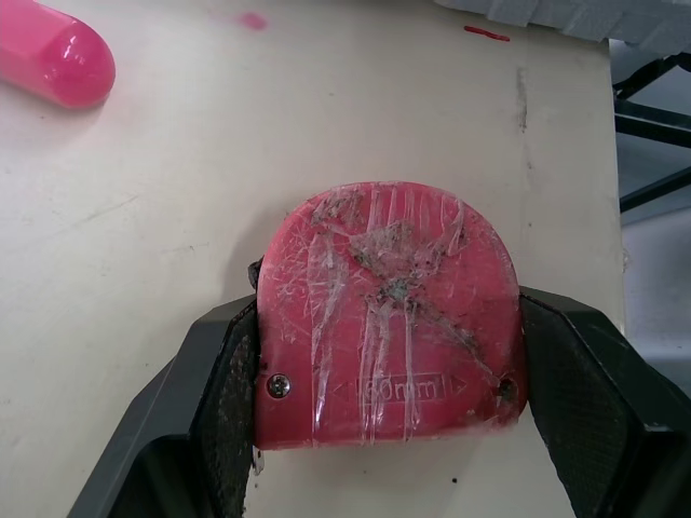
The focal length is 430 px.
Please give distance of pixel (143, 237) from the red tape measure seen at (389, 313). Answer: about 6.6cm
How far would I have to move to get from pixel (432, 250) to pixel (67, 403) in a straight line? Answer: about 8.6cm
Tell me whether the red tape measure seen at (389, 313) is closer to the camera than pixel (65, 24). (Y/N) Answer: Y
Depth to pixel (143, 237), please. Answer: about 10.7cm
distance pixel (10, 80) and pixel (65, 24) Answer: about 2.2cm
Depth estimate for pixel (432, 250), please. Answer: about 9.3cm
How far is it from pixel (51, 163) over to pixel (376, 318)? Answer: about 9.5cm
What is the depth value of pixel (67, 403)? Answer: about 9.1cm
